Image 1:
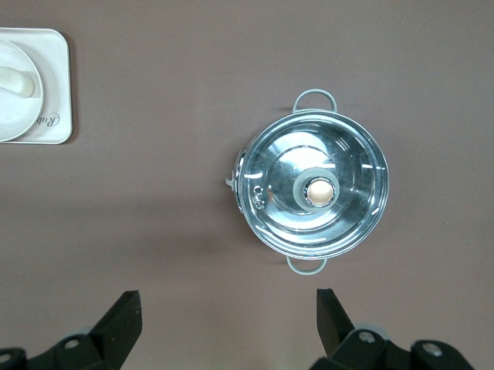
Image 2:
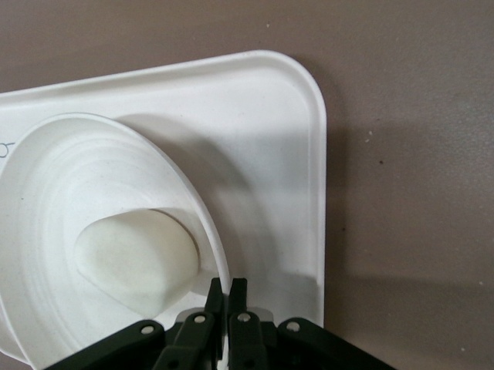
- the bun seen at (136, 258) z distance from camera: 149 mm
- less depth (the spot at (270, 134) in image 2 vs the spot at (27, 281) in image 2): The spot at (270, 134) in image 2
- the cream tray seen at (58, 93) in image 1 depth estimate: 590 mm
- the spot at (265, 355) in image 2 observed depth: 89 mm
